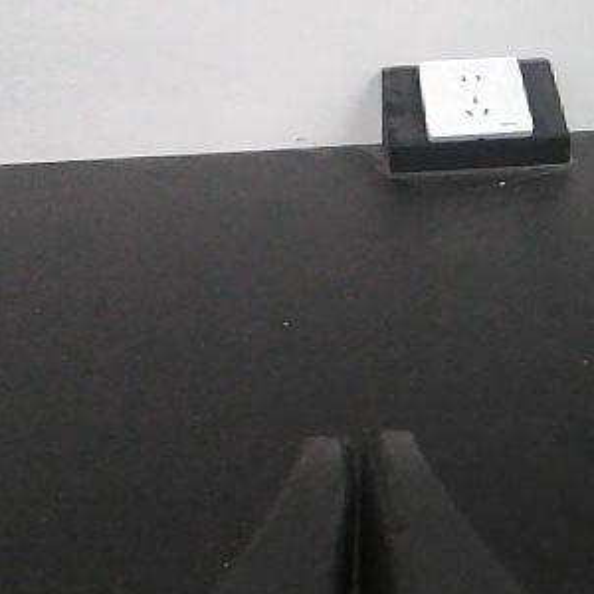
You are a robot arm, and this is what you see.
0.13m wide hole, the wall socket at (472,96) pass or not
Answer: yes
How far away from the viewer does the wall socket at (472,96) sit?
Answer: roughly 0.809m
